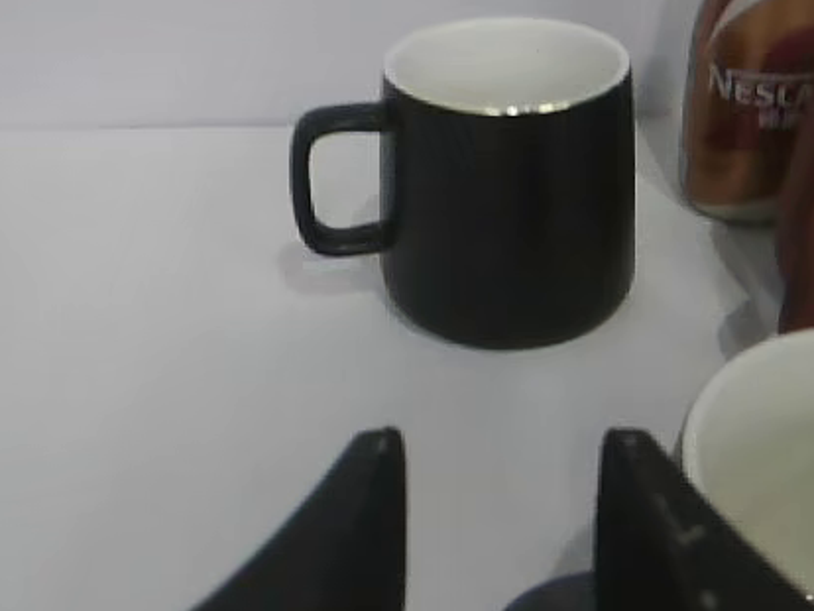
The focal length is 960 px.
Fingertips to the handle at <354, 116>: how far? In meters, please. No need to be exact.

0.20 m

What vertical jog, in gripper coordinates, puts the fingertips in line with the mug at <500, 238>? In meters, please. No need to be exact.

0.03 m down

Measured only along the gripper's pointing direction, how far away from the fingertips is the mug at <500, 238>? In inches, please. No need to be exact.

7 in

